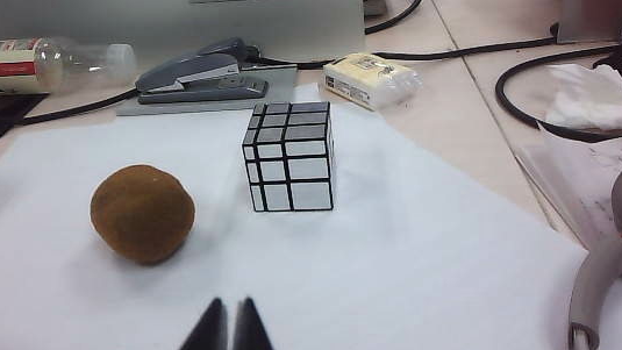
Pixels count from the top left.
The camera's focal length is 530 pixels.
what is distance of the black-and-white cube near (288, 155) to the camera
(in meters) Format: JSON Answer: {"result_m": 0.354}
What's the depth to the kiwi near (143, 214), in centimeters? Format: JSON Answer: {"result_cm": 32.8}
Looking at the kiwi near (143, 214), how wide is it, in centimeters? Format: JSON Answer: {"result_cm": 6.8}
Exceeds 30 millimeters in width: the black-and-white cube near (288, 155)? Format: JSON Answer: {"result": true}
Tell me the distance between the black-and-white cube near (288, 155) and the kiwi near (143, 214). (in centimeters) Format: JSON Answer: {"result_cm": 10.0}
